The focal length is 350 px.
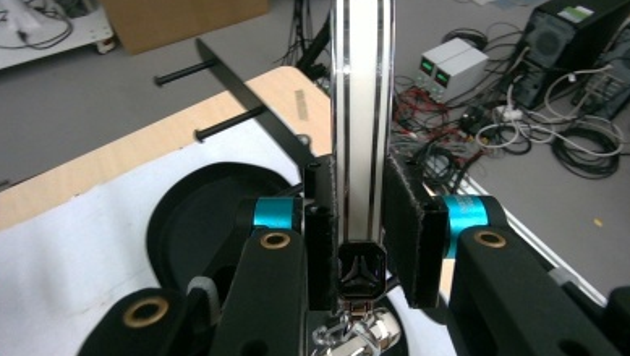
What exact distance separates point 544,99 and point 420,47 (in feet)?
1.955

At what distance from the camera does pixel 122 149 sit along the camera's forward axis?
18.86 inches

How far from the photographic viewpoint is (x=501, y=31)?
1.690m

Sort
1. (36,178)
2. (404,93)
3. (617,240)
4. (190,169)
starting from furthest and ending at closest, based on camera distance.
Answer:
(404,93), (617,240), (36,178), (190,169)

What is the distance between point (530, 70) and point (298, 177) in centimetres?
123.4

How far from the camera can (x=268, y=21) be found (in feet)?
5.980

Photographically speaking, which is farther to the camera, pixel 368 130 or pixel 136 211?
pixel 136 211

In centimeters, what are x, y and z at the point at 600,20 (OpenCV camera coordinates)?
(91.8, -50.9, 109.2)

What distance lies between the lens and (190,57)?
1645 mm

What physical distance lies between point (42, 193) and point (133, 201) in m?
0.137

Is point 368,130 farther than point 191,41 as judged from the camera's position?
No

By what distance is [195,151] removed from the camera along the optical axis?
44.9cm

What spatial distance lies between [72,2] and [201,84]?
34.47 inches

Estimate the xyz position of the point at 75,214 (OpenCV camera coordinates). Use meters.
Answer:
(-0.270, 0.041, 0.402)

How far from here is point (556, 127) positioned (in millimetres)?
1261

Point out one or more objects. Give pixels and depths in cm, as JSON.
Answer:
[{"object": "white key fob", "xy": [361, 139], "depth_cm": 9.2}, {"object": "tray", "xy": [191, 212], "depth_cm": 39.0}]

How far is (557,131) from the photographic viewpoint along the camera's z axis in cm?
125.4

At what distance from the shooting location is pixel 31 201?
43.8 centimetres
